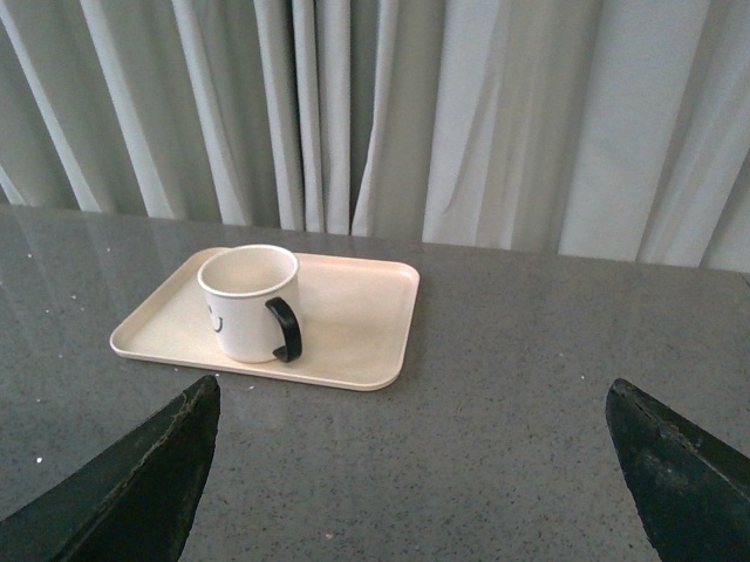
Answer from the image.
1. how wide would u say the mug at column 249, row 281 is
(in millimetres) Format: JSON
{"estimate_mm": 80}
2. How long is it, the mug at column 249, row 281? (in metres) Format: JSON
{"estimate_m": 0.116}
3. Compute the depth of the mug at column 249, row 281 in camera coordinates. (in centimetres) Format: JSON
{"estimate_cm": 47.4}
